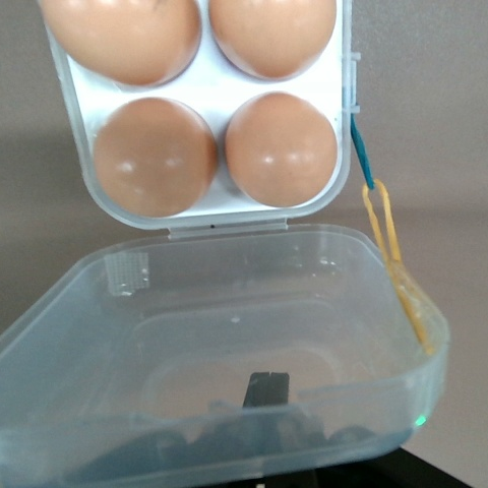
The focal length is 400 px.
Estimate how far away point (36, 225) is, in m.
0.185
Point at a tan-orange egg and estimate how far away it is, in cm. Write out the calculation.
Location: (155, 149)
Opposite edges: (94, 157), (217, 157)
Size in the image = 217 - 94 = 123 px
True size: about 4.1 cm
Distance from the camera = focal length * true size / size in the image = 400 * 4.1 / 123 = 13.3 cm
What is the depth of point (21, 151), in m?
0.172
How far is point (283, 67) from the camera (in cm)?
13.0
